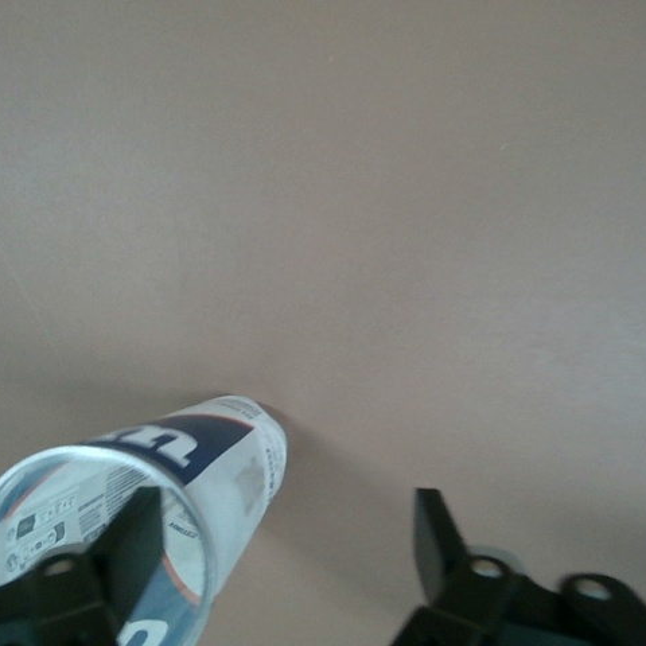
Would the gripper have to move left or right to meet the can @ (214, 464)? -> Left
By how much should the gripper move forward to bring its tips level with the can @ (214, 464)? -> About 0.044 m
